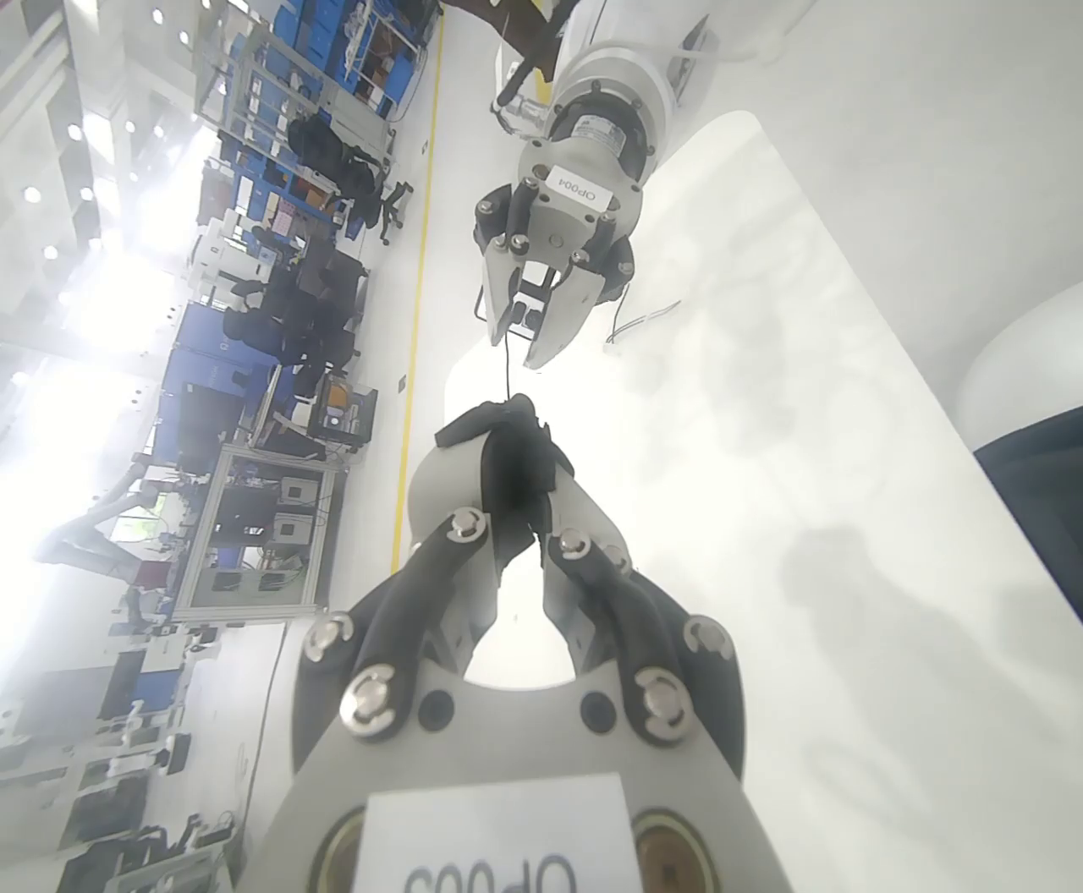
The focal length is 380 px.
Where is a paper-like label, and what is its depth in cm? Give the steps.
Pixel: (579, 186)
Edges: (547, 174), (609, 204)
Size in the image = √((609 − 547)² + (204 − 174)²) = 69 px
Actual size ≈ 3.8 cm
Depth = focal length × actual size / size in the image = 380 × 3.8 / 69 = 20.9 cm
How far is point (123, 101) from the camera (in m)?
4.901
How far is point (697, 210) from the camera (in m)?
0.398
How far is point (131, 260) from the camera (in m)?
5.340
